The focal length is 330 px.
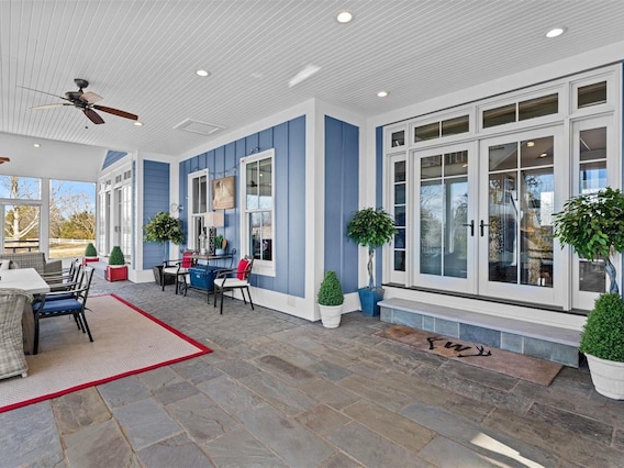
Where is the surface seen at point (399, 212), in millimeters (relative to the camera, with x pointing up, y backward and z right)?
(330, -5119, 1340)

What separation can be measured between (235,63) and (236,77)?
0.36 m

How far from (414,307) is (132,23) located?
4345 millimetres

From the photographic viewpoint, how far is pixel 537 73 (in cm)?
370

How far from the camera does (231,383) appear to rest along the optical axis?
2.72 meters

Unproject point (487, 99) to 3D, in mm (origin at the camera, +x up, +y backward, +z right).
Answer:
(1655, -4112, 2152)

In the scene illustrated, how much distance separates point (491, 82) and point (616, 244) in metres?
2.30

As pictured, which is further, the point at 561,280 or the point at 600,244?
the point at 561,280

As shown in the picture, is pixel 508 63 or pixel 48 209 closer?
pixel 508 63

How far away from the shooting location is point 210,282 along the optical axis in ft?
19.5

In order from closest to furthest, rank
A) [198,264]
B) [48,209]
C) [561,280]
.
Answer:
[561,280], [198,264], [48,209]

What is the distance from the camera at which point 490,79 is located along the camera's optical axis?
158 inches

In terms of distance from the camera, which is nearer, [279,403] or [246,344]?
[279,403]

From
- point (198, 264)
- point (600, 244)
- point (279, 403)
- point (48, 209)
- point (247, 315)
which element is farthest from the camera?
point (48, 209)

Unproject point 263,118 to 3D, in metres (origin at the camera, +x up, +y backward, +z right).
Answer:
(1.91, -5.42, -0.81)

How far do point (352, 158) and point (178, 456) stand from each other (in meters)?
4.31

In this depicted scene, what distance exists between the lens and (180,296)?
628 cm

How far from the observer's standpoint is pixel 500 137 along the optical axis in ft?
13.4

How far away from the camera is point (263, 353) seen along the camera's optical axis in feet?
11.2

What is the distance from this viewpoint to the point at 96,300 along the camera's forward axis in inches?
227

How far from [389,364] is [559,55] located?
3587 millimetres

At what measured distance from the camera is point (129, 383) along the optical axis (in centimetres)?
271

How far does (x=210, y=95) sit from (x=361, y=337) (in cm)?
379
